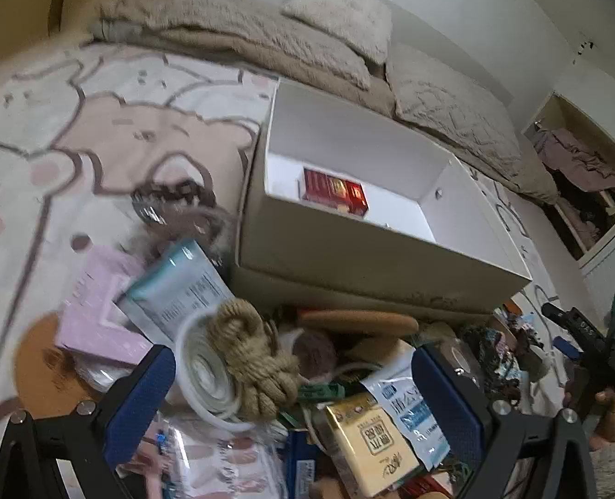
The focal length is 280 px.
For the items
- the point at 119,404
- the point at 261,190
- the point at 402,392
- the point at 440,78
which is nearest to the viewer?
the point at 119,404

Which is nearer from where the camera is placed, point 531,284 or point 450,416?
point 450,416

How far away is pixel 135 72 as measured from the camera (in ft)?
1.379

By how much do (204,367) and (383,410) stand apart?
13.0cm

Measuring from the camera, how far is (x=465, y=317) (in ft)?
0.903

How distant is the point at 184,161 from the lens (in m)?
0.324

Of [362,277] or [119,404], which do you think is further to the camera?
[362,277]

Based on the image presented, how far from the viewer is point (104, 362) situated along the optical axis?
12.7 cm

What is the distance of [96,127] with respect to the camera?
29.4 centimetres

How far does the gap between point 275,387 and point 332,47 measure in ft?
2.909

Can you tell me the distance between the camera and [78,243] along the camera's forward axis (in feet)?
0.632

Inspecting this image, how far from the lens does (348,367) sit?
210mm

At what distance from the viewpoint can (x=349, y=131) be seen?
383 millimetres

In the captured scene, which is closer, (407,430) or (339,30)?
(407,430)

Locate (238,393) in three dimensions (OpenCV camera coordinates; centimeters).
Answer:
(-4.1, 8.8, 15.4)

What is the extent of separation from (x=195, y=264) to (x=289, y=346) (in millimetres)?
83

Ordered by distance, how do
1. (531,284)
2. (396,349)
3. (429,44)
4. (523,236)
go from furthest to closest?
(429,44) → (523,236) → (531,284) → (396,349)

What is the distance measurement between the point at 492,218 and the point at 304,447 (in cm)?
34.6

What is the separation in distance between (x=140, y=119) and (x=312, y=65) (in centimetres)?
52.3

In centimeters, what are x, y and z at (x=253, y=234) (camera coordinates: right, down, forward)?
(-3.4, -1.0, 17.8)

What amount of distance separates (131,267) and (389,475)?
235 millimetres

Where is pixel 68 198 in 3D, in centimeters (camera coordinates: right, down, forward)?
(-24.4, -5.8, 21.3)

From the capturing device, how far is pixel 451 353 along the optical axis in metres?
0.208
